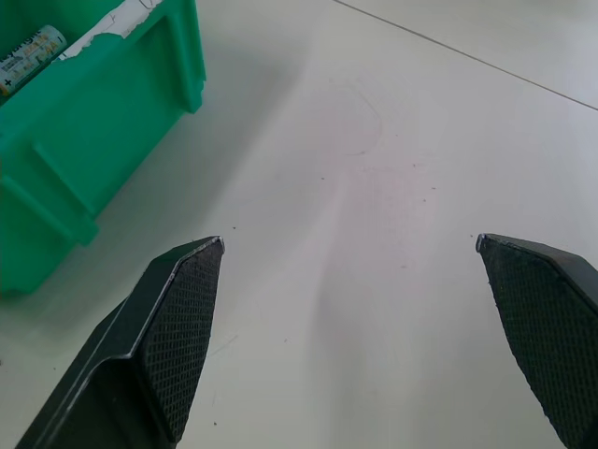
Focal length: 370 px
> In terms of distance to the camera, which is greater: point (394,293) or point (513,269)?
Point (394,293) is farther.
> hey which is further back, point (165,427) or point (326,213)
Point (326,213), by depth.
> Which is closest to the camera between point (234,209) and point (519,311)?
Point (519,311), by the look of it.
